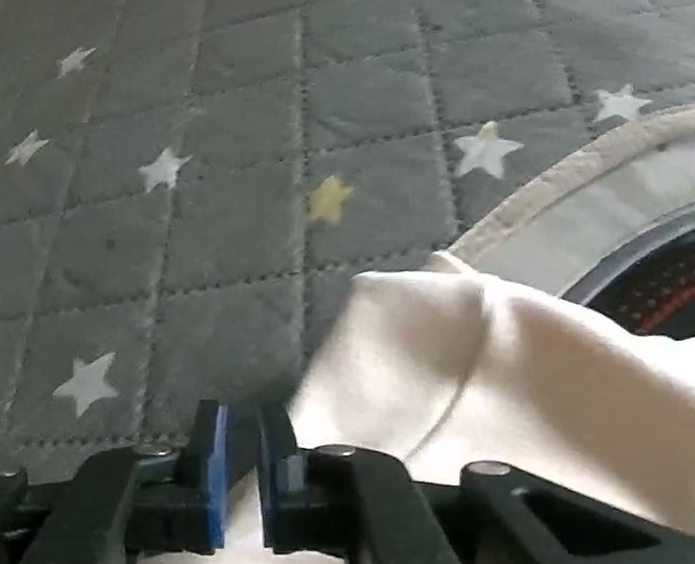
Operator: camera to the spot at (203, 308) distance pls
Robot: About 24.1 centimeters.
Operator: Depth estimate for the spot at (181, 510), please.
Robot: About 9.4 centimeters.
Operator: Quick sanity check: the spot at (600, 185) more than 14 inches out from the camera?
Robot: No.
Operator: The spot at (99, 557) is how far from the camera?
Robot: About 6.7 centimeters.
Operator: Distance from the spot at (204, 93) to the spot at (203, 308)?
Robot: About 12.2 centimeters.
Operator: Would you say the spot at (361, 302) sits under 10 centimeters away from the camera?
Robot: No.
